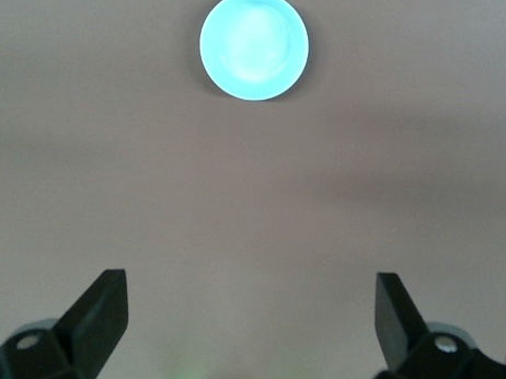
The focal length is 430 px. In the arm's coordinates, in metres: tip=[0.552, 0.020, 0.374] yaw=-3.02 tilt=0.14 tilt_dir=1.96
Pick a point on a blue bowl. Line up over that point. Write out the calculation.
Blue bowl: at (254, 46)
Going straight down, the gripper lands at: (260, 100)
Offset right in the picture ≈ -0.005 m
Offset up in the picture ≈ 0.066 m
Picture right, in the arm's axes = (cos(yaw), sin(yaw)) = (cos(-3.02), sin(-3.02)) = (-0.993, -0.121)
Picture up, in the arm's axes = (-sin(yaw), cos(yaw)) = (0.121, -0.993)
Move = offset right · picture right + offset up · picture up = -0.005 · (-0.993, -0.121) + 0.066 · (0.121, -0.993) = (0.013, -0.065) m
New position = tip + move = (0.552, 0.020) + (0.013, -0.065) = (0.565, -0.045) m
Distance to move = √(0.013² + (-0.065)²) = 0.066 m
Lined up before moving (within 0.02 m)? 0.066 ≥ 0.02, so no
